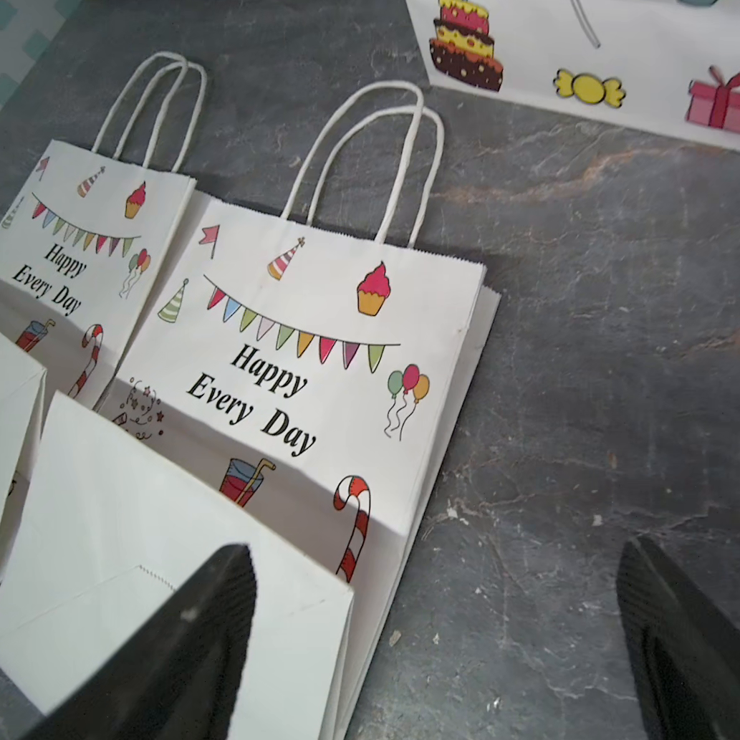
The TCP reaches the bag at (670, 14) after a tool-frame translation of one hundred four millimetres to the right, one hundred two millimetres up and one hundred eighty-six millimetres forward.
